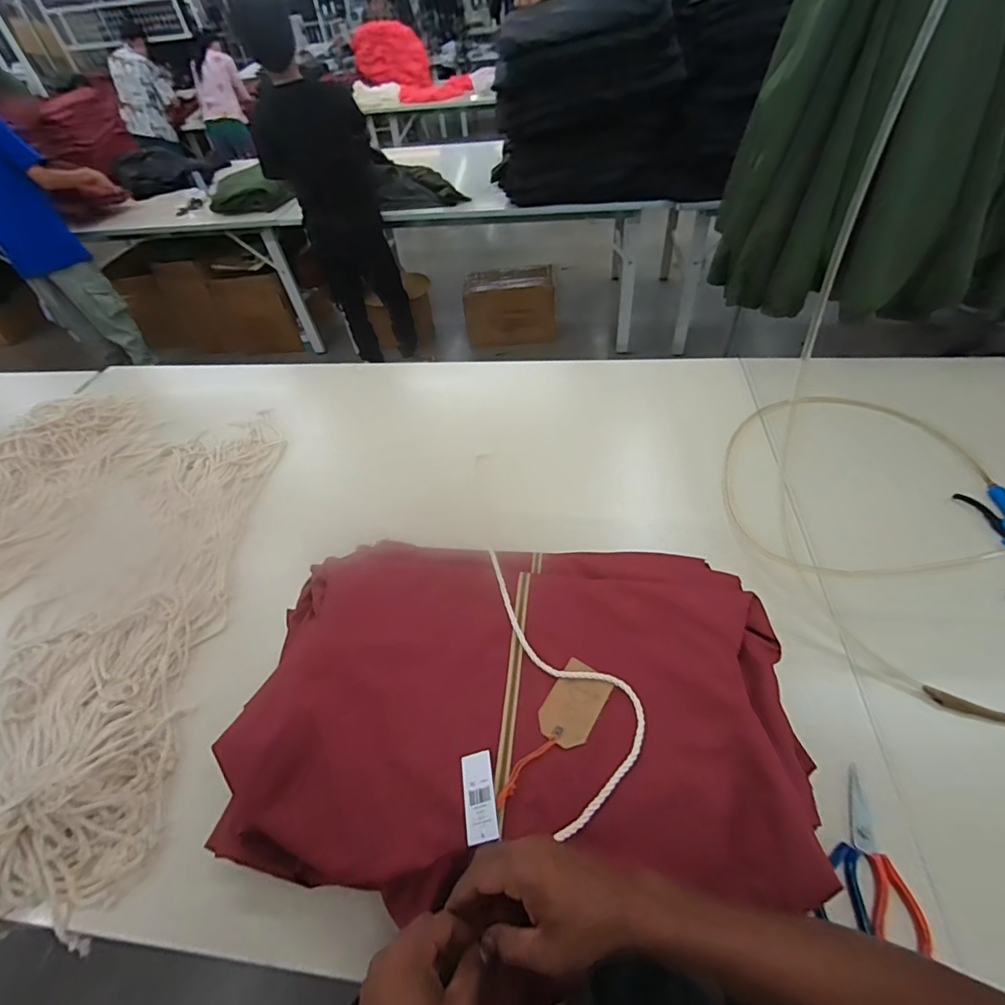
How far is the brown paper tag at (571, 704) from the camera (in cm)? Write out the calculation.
Endpoints: (589, 667), (547, 739)
Real size: about 9.9 cm
Size in the image = sqrt((589 - 547)^2 + (739 - 667)^2) = 83 px
Focal length: about 490 px
Distance from the camera = focal length * real size / size in the image = 490 * 9.9 / 83 = 58.4 cm
